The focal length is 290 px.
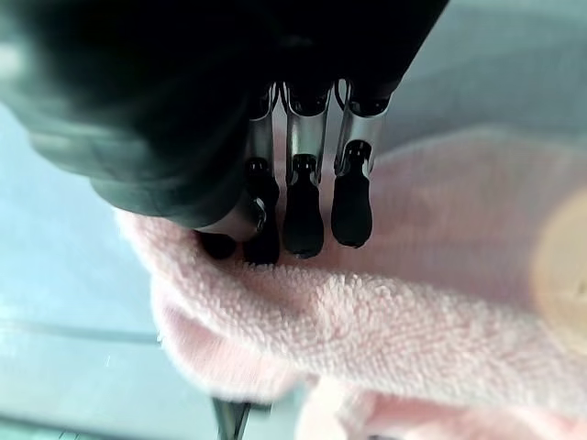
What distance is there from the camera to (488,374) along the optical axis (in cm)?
10.3

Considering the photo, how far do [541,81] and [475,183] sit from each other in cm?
5.7

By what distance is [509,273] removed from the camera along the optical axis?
7.27 inches

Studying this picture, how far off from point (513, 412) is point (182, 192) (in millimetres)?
217

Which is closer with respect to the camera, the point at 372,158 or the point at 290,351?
the point at 290,351

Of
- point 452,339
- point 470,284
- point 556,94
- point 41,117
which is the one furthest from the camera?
point 470,284

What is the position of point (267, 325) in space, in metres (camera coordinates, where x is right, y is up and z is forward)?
(-0.004, -0.034, 0.107)

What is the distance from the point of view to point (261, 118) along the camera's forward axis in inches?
4.87

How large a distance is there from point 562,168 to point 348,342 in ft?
0.528

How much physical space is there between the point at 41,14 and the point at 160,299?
0.397 ft

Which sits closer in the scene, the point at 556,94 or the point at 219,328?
the point at 219,328

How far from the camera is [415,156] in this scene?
0.166 m

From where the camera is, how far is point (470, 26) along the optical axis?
12.8 cm

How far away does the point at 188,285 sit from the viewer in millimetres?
104

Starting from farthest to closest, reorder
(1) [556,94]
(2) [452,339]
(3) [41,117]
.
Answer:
(1) [556,94] > (2) [452,339] > (3) [41,117]

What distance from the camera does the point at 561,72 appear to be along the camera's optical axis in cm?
13.1

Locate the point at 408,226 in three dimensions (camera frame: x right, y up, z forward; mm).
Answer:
(78, 4, 174)

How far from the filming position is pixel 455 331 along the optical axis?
10.4cm

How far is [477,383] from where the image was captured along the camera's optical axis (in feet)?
0.340

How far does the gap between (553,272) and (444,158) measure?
0.106m

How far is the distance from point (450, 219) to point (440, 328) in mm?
98

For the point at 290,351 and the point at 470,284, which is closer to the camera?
the point at 290,351

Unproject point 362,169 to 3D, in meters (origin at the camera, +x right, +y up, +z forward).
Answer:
(0.043, 0.033, 0.148)
